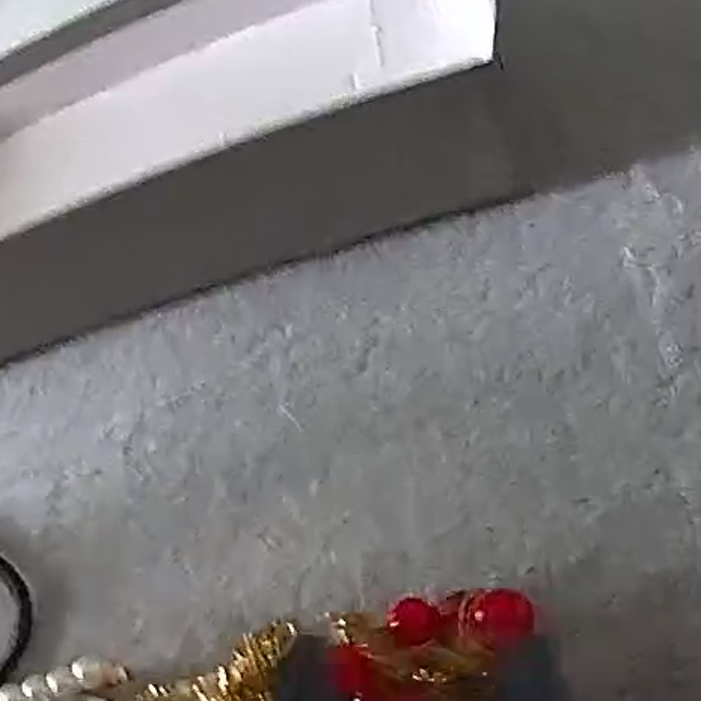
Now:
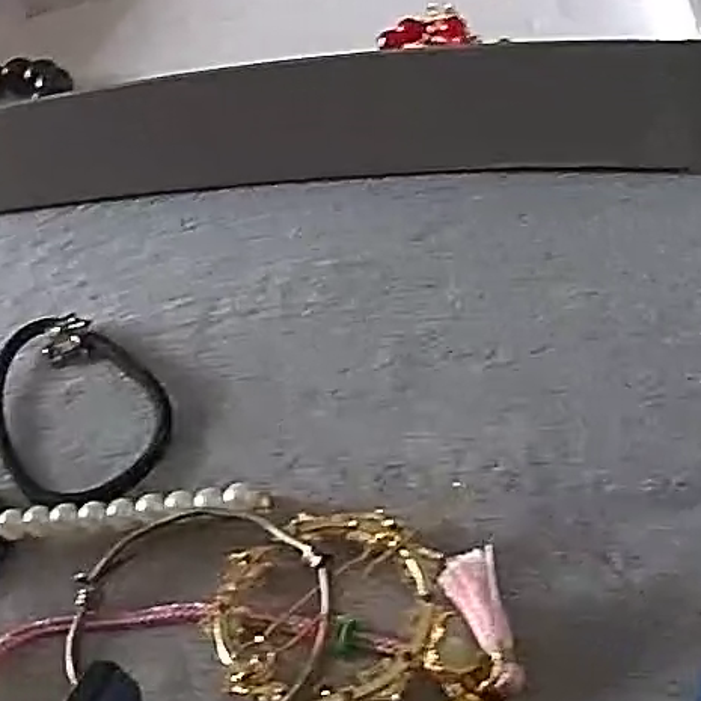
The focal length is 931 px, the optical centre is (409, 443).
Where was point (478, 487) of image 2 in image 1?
[318, 622]
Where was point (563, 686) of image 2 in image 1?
out of view
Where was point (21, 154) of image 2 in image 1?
out of view
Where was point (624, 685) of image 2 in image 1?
out of view
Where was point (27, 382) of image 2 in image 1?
out of view
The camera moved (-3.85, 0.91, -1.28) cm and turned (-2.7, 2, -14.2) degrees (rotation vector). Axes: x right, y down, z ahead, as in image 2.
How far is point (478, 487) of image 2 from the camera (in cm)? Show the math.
In image 1: (318, 622)
Lens distortion: small
With the camera's turn undone = (318, 622) rotated by (2.7, -2, 14.2) degrees = (250, 546)
Shift in x = 250 - 478 = -228 px
Pixels from centre = 250 - 409 = -159 px
Depth = (focal length * move right - pixels from centre * move ahead) / shift = (931 * (-3.85) - (-159) * (-1.28)) / (-228) = (-3584.35 - 203.52) / (-228) = -3787.87 / (-228) = 16.6 cm
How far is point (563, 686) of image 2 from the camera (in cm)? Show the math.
In image 1: out of view, so can't triangulate
Depth by eye ~ 13.6 cm
